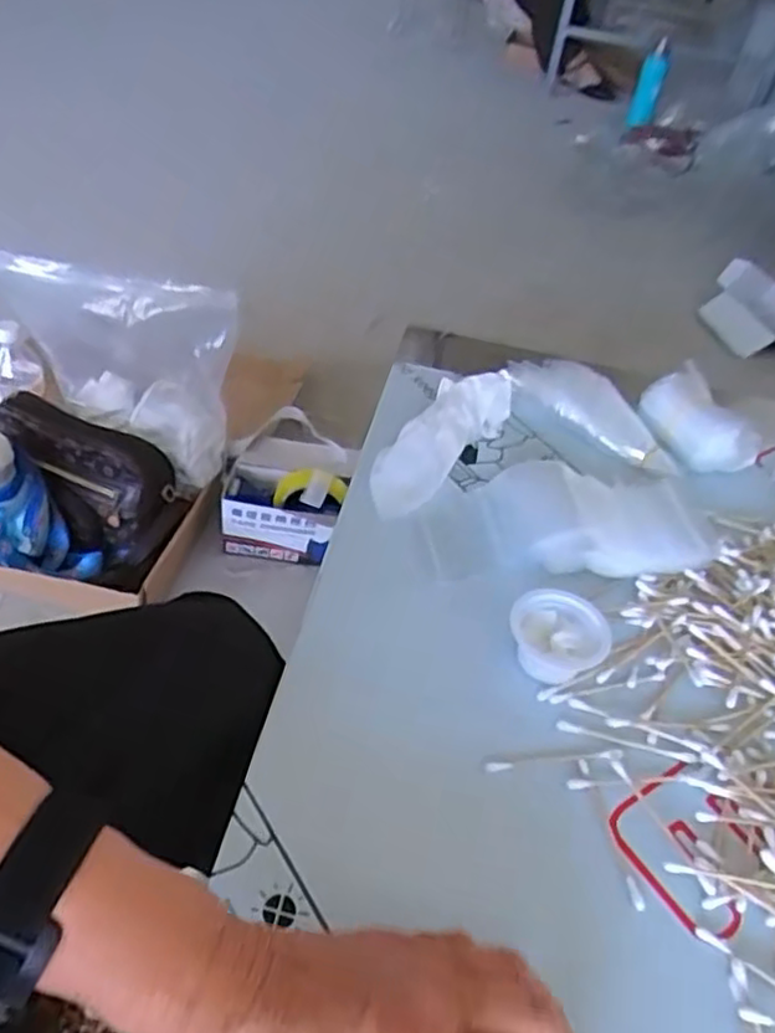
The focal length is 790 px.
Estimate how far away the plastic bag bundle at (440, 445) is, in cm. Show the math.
Edge pixels: (372, 501), (507, 374)
Actual size ≈ 13.0 cm
Size in the image = √((507 - 372)² + (501 - 374)²) = 185 px
Depth = focal length × actual size / size in the image = 790 × 13.0 / 185 = 55.5 cm
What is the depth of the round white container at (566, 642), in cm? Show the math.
Edge pixels: (511, 635), (612, 635)
Actual size ≈ 5.6 cm
Size in the image = 612 - 511 = 101 px
Depth = focal length × actual size / size in the image = 790 × 5.6 / 101 = 43.8 cm
